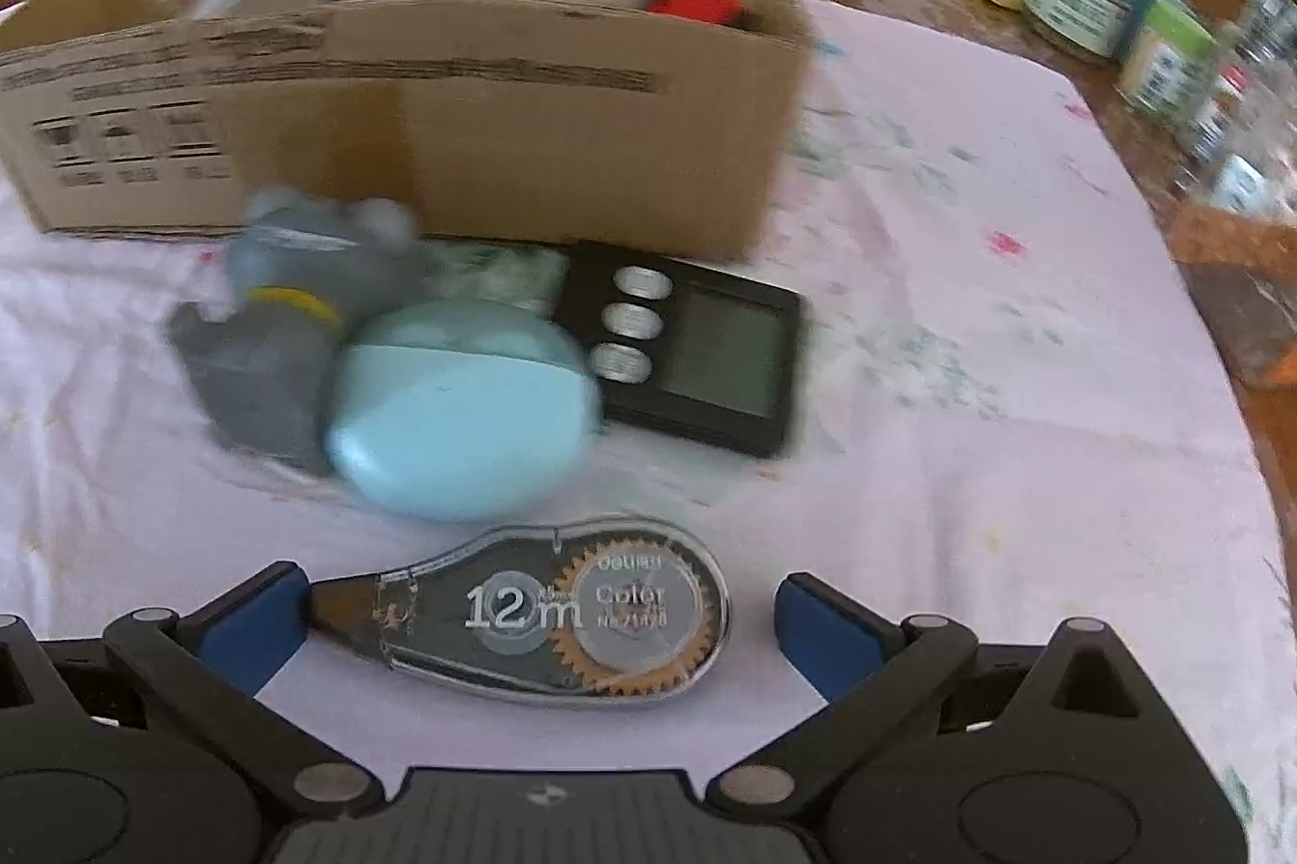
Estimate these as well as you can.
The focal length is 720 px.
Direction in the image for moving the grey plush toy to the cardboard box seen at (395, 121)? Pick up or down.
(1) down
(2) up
2
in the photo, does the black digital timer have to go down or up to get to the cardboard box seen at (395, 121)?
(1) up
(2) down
1
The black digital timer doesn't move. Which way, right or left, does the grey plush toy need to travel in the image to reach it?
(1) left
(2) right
2
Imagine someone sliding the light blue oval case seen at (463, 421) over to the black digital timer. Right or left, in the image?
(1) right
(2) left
1
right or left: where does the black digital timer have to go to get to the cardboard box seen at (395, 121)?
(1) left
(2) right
1
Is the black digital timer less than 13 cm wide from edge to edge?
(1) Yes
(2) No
1
